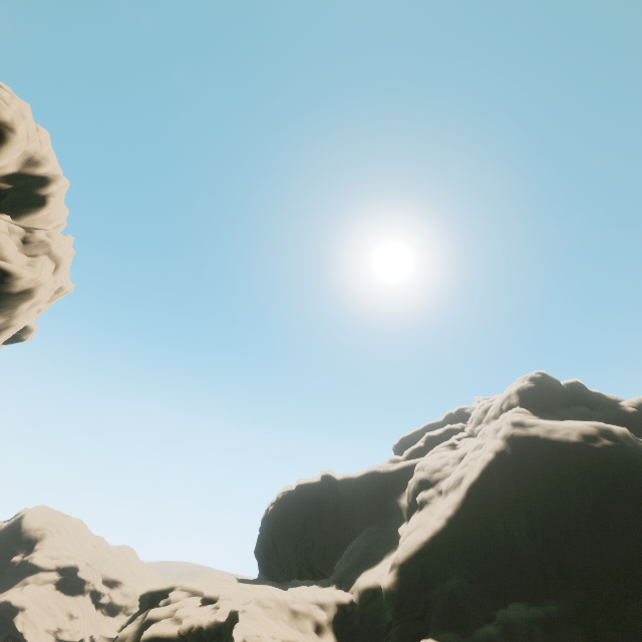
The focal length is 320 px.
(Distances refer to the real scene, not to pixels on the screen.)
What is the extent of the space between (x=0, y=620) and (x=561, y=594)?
84.7m

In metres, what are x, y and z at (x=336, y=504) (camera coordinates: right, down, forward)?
(2.05, 24.15, 42.34)

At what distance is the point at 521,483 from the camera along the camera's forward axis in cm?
2516

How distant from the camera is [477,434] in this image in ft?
120

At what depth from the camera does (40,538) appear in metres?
71.3

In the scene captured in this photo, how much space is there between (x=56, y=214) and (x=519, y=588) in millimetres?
47064

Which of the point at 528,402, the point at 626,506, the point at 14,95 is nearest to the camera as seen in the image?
the point at 626,506

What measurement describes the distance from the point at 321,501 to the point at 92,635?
57077 millimetres

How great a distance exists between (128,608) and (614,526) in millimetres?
89406

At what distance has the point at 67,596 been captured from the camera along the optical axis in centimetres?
6116

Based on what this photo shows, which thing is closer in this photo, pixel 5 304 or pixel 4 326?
pixel 5 304

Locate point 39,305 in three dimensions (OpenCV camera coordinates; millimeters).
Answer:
(-23996, -1326, 27375)

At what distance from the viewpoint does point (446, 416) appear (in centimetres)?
5428

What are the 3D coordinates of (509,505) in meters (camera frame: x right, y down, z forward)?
(14.48, 14.17, 24.72)

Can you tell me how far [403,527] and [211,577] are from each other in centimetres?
2168

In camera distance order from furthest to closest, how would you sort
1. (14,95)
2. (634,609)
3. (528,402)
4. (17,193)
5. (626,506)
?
(528,402), (17,193), (14,95), (626,506), (634,609)

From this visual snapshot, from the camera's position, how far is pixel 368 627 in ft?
73.5

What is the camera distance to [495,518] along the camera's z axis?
24656 mm

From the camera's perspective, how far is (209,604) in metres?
25.4

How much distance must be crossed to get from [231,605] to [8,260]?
28.2 metres

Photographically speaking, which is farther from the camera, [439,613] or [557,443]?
[557,443]

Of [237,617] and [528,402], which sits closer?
[237,617]

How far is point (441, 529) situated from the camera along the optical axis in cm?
2444
